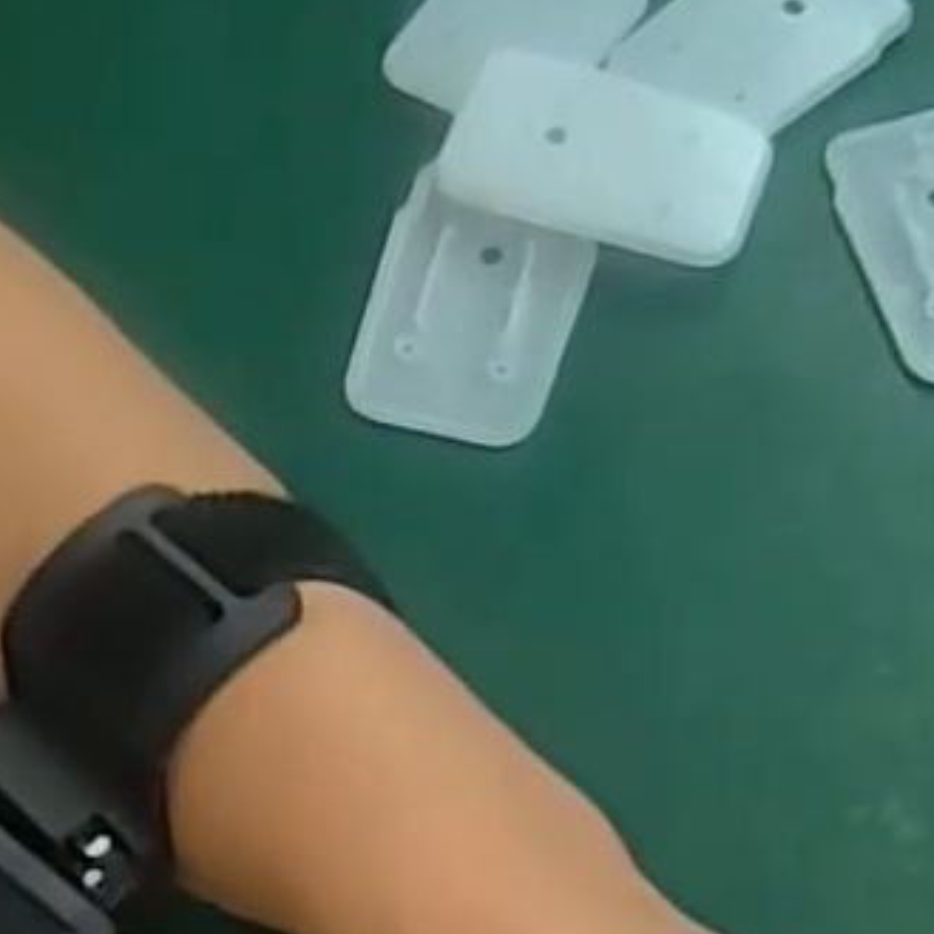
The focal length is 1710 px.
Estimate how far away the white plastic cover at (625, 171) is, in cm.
37.8
